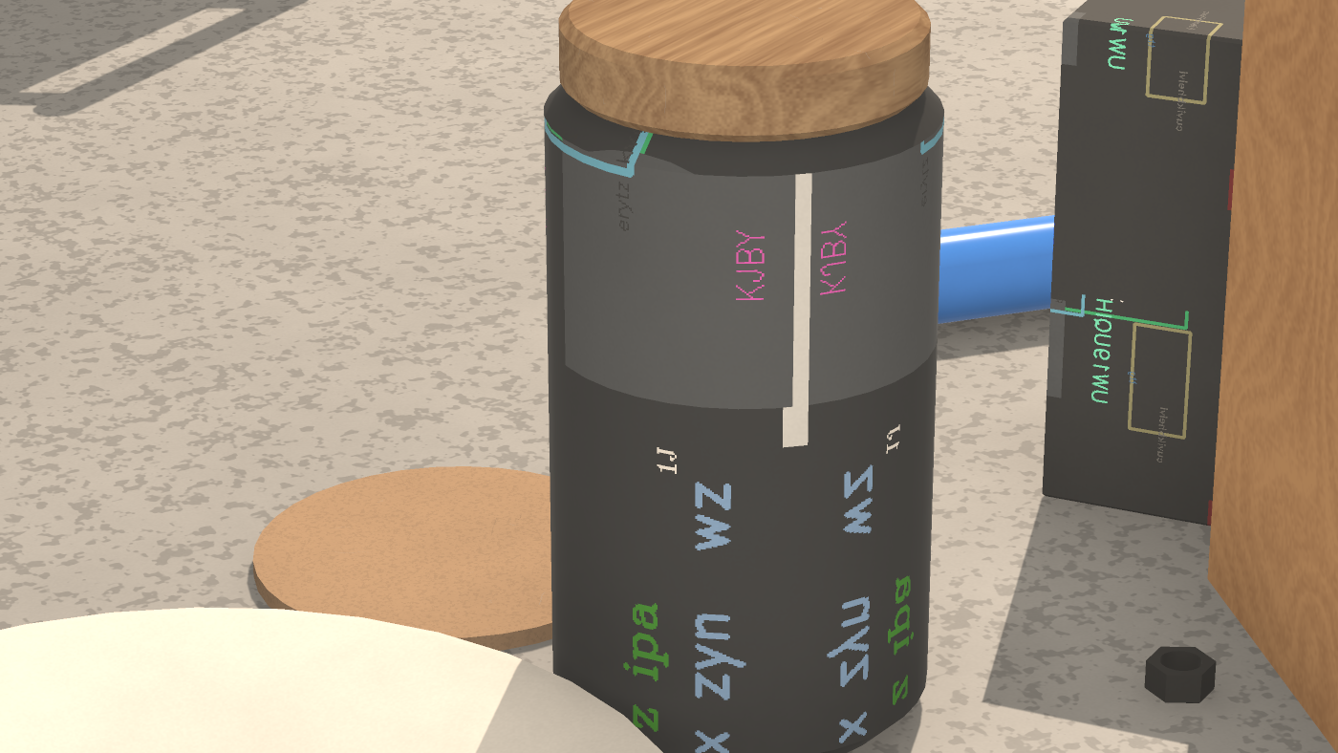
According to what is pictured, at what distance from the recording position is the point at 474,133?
108.4cm

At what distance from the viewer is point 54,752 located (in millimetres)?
719

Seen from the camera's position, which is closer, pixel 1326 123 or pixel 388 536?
pixel 1326 123

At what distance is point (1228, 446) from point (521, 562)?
16.0 cm

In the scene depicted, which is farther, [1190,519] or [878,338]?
[1190,519]

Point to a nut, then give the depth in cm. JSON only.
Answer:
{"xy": [1180, 675], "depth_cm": 74.8}

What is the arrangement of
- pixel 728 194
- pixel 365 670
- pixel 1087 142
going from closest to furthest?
pixel 728 194
pixel 365 670
pixel 1087 142

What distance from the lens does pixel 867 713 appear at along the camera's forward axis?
722 mm

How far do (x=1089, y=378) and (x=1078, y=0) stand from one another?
403mm

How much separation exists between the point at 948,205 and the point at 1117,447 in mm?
206

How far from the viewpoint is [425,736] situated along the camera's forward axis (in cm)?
71.8

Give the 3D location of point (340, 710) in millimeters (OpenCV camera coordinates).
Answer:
(-67, 68, 728)

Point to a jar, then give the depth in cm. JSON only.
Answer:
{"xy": [744, 365], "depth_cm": 68.2}

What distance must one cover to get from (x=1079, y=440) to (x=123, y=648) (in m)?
0.23

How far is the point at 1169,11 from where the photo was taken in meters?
0.80

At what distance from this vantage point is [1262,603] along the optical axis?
0.77 meters

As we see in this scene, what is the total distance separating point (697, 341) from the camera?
2.236 feet

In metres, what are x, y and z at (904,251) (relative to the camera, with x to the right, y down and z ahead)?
(0.046, -0.024, 0.689)

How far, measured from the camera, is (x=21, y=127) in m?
1.09
